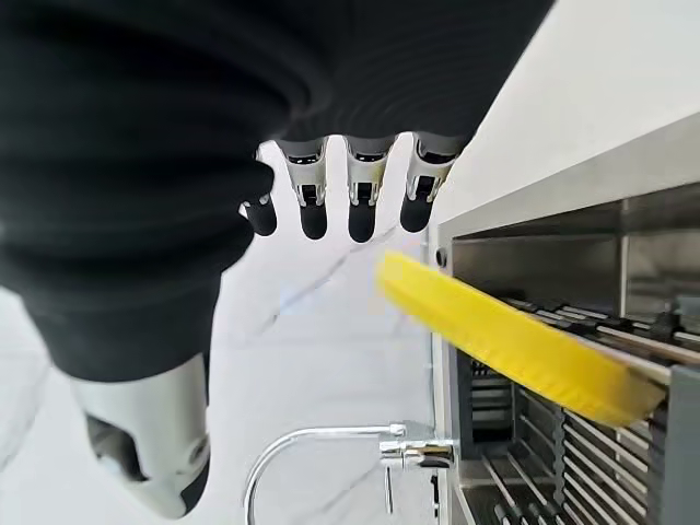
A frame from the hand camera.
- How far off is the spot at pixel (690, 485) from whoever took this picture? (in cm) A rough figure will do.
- Looks like 12 cm.
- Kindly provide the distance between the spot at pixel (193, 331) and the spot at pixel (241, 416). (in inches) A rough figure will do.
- The distance is about 23 in.
